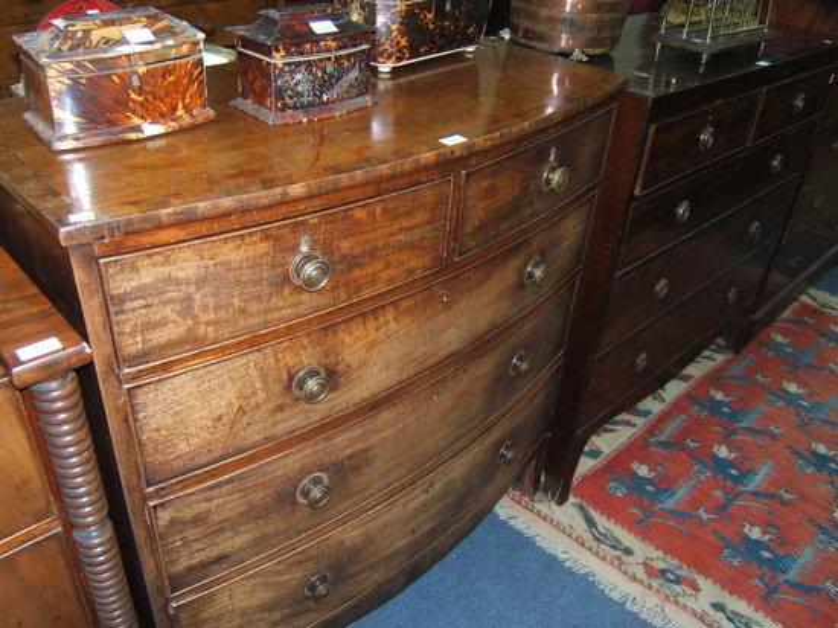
(1) camera to the box hinged lid @ x=111, y=38 distance pls
Give it in m. No need to be exact.
Solution: 1.6 m
(2) How far into the scene is the large tortoiseshell box @ x=113, y=78, counting from the camera in m? No need to be exact.
Solution: 1.6 m
(3) From where this photo was taken, how far away is the bottom drawer @ x=671, y=336 in m? No need to be exact.
Solution: 2.8 m
(4) Estimate depth: point x=41, y=496. Give it in m. No need to be exact.
Solution: 1.6 m
(5) How far is the long drawer @ x=345, y=355 from where the picture was taken in m? No need to be exact.
Solution: 1.7 m
(6) Point x=168, y=70 — depth in m? No need to be exact.
Solution: 1.6 m
(7) How far off is the large tortoiseshell box @ x=113, y=78 from the bottom drawer @ x=671, y=336 in m? No need to be exact.
Solution: 1.7 m
